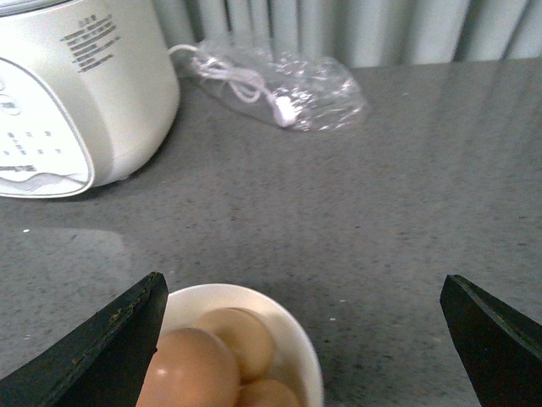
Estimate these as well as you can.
less depth (the bowl vs the spot at pixel (451, 239))	The bowl
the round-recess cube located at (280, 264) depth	Not in frame
closer to camera (the top egg located at (190, 373) vs the spot at pixel (367, 184))	The top egg located at (190, 373)
